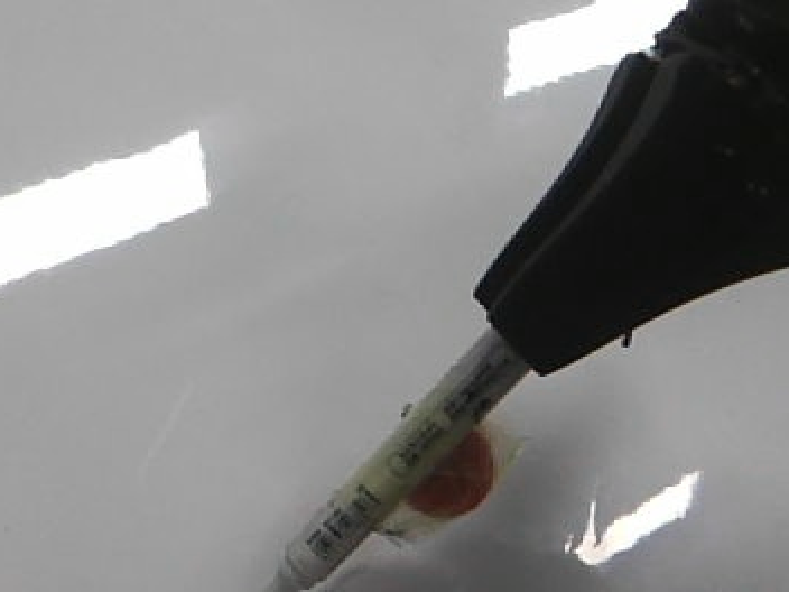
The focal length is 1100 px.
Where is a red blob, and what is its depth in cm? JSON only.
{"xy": [465, 478], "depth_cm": 28.3}
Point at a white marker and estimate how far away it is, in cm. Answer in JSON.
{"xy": [489, 371], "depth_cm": 26.4}
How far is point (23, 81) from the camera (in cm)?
35.5
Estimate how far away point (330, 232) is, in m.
0.370
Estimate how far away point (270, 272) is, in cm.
35.5
